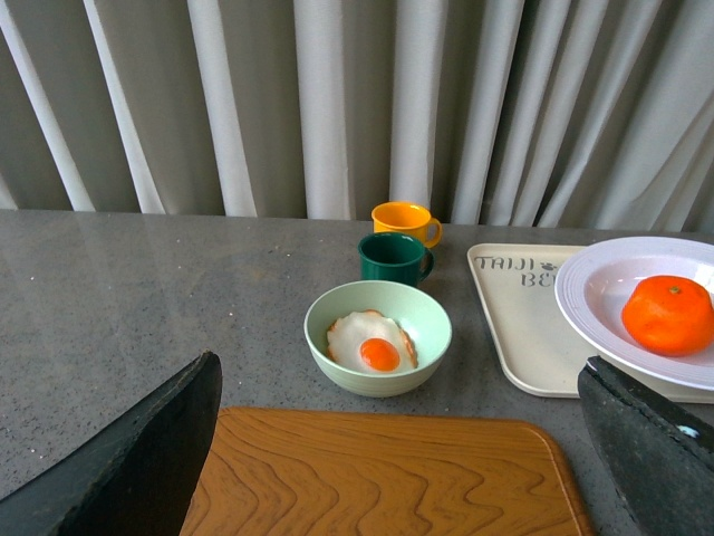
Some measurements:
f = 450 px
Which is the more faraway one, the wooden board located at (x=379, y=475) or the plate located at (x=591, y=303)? The plate
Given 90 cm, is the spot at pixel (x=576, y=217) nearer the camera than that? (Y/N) Y
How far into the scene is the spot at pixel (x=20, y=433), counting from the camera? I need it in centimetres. 35.4 cm
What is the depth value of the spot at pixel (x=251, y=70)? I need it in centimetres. 57.9 cm
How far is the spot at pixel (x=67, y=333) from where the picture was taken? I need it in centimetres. 45.9 cm
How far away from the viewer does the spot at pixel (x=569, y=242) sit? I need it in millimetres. 634 mm
